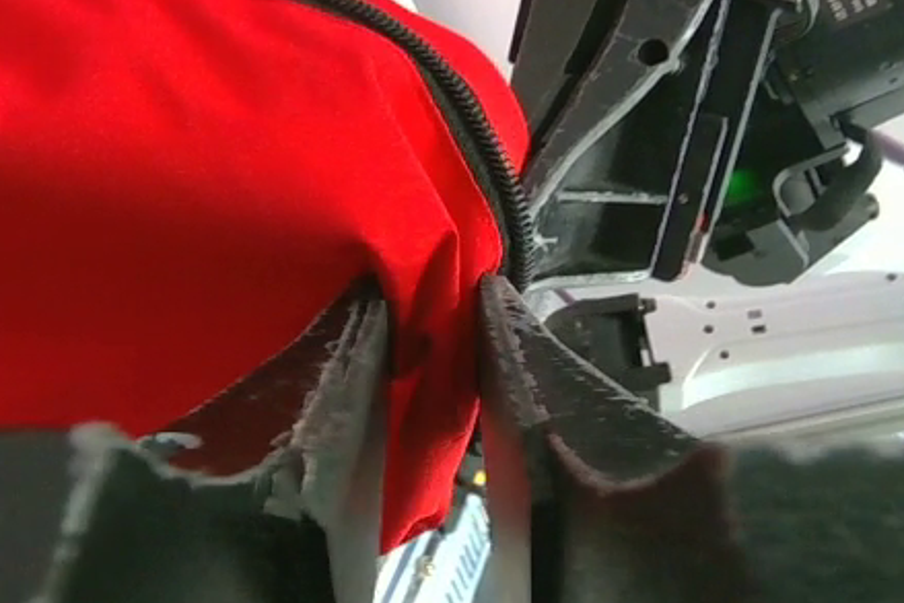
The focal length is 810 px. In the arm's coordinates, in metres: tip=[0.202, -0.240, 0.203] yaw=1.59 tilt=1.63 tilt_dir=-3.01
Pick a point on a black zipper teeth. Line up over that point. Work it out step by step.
Black zipper teeth: at (470, 128)
Spot straight below the gripper: (433, 291)
Offset right in the picture ≈ -0.015 m, ignoring height (the point only appears right of the landing spot because of the viewpoint)
Offset up in the picture ≈ 0.022 m
Picture right, in the arm's axes = (cos(yaw), sin(yaw)) = (cos(1.59), sin(1.59)) = (-0.019, 1.000)
Picture up, in the arm's axes = (-sin(yaw), cos(yaw)) = (-1.000, -0.019)
Move = offset right * picture right + offset up * picture up = -0.015 * (-0.019, 1.000) + 0.022 * (-1.000, -0.019) = (-0.022, -0.015) m
Target = tip + move = (0.202, -0.240) + (-0.022, -0.015) = (0.180, -0.255) m
Distance to move = sqrt((-0.022)^2 + (-0.015)^2) = 0.027 m
Lined up already (within 0.02 m)? 0.027 >= 0.02, so no
